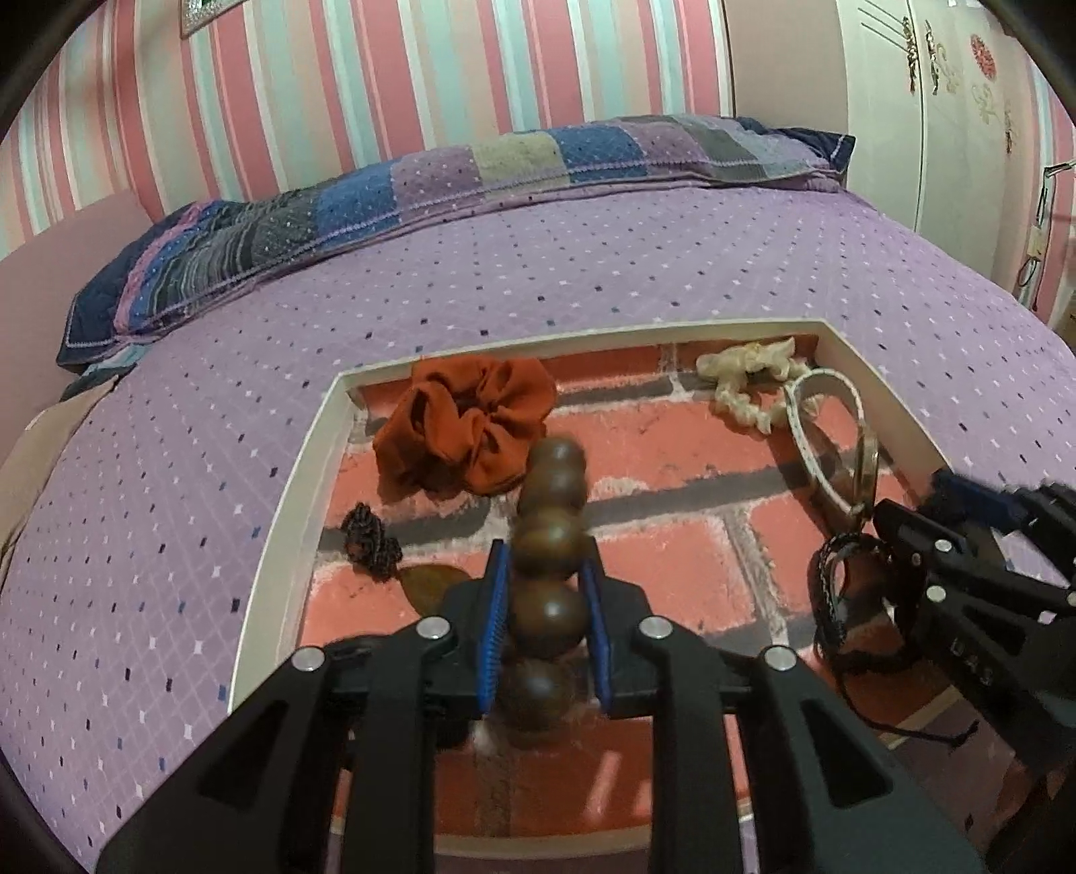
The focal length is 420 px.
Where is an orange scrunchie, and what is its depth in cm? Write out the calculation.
Location: (469, 417)
Opposite edges: (389, 417), (544, 429)
Apparent size = sqrt((544 - 389)^2 + (429 - 417)^2) = 155 px
True size ≈ 7.4 cm
Depth = focal length * true size / apparent size = 420 * 7.4 / 155 = 20.1 cm
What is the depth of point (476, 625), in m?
0.077
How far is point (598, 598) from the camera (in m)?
0.086
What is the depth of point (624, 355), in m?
0.246
